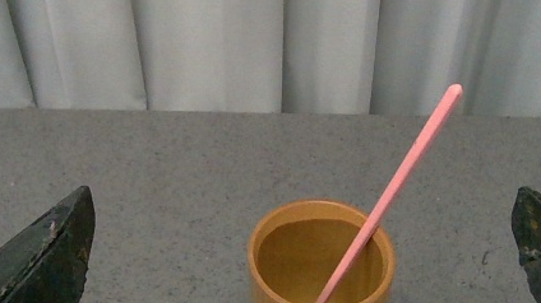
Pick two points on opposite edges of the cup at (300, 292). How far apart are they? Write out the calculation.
Actual size ≈ 7.2 cm
Endpoints: (251, 292), (388, 292)
Size in the image = 388 - 251 = 137 px
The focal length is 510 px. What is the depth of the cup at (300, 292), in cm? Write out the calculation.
Distance = focal length × actual size / size in the image = 510 × 7.2 / 137 = 26.8 cm
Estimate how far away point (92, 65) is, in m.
0.602
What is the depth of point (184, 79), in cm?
63.2
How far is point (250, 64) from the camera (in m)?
0.602
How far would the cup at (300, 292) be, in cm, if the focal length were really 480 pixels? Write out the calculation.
Distance = focal length × actual size / size in the image = 480 × 7.2 / 137 = 25.2 cm
